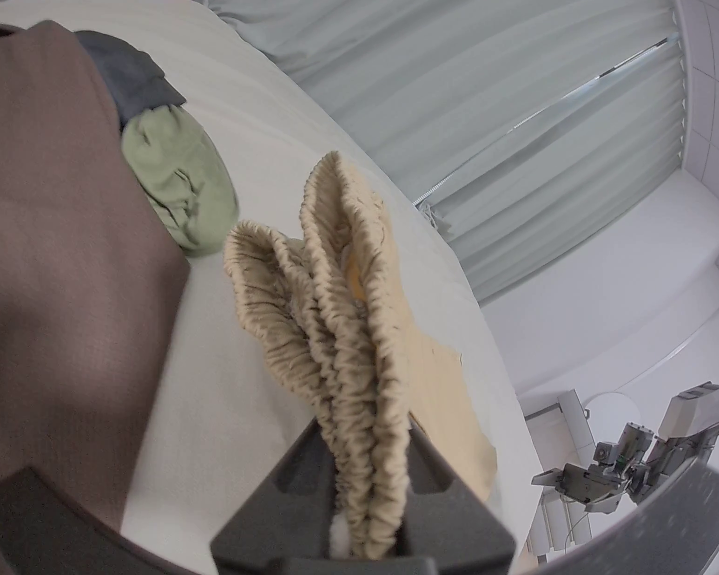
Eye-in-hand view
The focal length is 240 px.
### Could you tell me how far apart point 557,295 and point 307,122 really are, in inches? Use a full sentence.
The direct distance between point 557,295 and point 307,122 works out to 87.9 inches.

### Could you tell me how far apart point 471,213 and point 403,56 really are, in inches? Use a full sentence.
The direct distance between point 471,213 and point 403,56 works out to 38.2 inches.

### Could you tell me how far apart point 407,206 and point 208,102 really are, in inches? Use a full sentence.
The direct distance between point 407,206 and point 208,102 works out to 37.6 inches.

### Range to point 557,295, in inches? Use a full sentence.
Point 557,295 is at a depth of 67.6 inches.

### Need to know if point 407,206 is further from the camera than point 307,122. Reply YES or NO.
YES

